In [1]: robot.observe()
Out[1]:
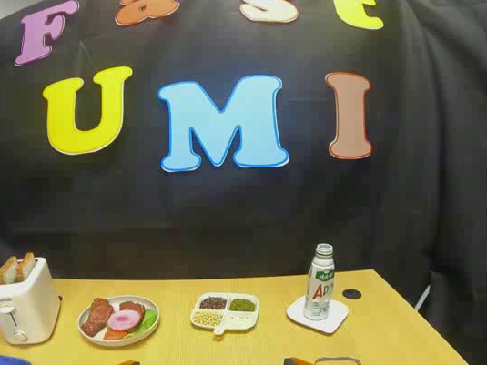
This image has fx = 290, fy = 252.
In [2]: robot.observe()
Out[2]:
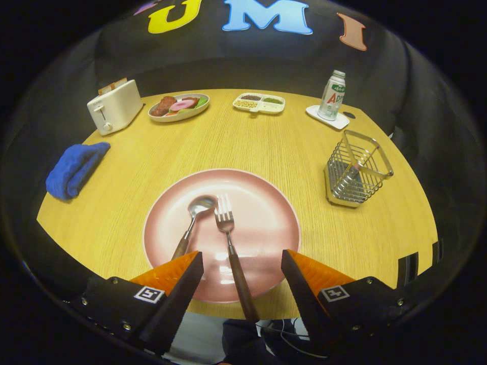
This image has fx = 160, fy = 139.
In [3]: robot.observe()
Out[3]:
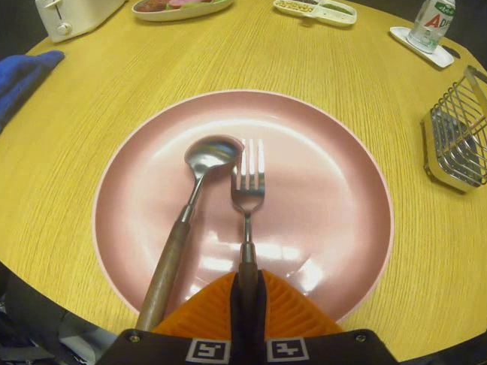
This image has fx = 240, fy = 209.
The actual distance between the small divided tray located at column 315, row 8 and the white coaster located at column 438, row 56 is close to 28.7 centimetres.
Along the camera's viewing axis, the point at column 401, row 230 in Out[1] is 90.6 centimetres out.
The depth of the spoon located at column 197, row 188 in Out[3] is 15.7 centimetres.
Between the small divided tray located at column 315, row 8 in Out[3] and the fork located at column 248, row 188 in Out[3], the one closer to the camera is the fork.
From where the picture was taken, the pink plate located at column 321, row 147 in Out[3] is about 18.3 centimetres away.
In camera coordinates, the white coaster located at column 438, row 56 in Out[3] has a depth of 30.5 centimetres.
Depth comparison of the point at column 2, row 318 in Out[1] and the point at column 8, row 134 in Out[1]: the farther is the point at column 8, row 134 in Out[1].
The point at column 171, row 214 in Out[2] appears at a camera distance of 21.0 centimetres.
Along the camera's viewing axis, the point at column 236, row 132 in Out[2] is 36.6 centimetres out.
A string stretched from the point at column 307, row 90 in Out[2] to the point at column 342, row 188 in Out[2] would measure 63.0 centimetres.
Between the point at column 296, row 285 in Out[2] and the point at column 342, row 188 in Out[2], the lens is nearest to the point at column 296, row 285 in Out[2].
